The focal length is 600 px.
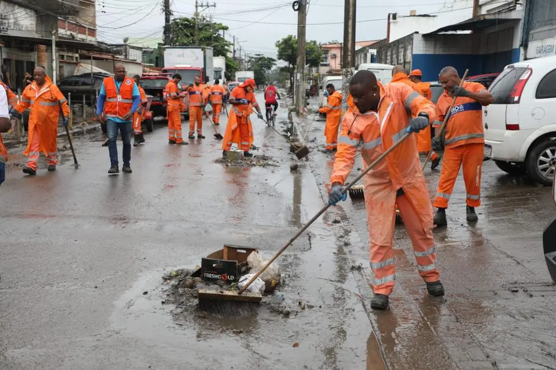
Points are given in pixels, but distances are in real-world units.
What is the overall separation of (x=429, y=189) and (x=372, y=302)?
5457 mm

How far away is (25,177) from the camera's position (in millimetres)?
10258

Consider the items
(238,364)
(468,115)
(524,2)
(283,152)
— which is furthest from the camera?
(524,2)

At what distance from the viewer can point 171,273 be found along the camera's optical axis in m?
5.41

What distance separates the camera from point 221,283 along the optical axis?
16.3ft

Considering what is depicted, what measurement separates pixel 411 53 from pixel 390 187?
2509cm

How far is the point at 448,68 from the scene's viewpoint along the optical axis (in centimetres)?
680

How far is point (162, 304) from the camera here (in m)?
4.71

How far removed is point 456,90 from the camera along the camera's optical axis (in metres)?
6.16

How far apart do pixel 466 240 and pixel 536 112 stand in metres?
3.21

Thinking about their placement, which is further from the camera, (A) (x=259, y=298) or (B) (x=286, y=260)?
(B) (x=286, y=260)

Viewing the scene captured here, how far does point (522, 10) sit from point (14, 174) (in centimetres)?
1550

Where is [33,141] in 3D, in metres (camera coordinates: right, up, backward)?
(-4.32, 0.76, -10.67)

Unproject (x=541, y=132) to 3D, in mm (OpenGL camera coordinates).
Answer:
(3798, 755, -8688)

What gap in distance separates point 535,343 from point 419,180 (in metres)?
1.42

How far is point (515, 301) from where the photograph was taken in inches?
183

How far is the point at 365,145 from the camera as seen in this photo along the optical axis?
467 centimetres

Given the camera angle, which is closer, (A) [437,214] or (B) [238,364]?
(B) [238,364]

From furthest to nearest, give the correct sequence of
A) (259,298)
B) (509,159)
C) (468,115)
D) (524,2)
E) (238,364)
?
(524,2), (509,159), (468,115), (259,298), (238,364)

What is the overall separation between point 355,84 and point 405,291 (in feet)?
5.88

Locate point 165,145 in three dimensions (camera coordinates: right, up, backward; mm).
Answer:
(-2990, 1059, -16000)

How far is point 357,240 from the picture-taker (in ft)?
22.5

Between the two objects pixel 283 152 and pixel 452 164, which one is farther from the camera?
pixel 283 152
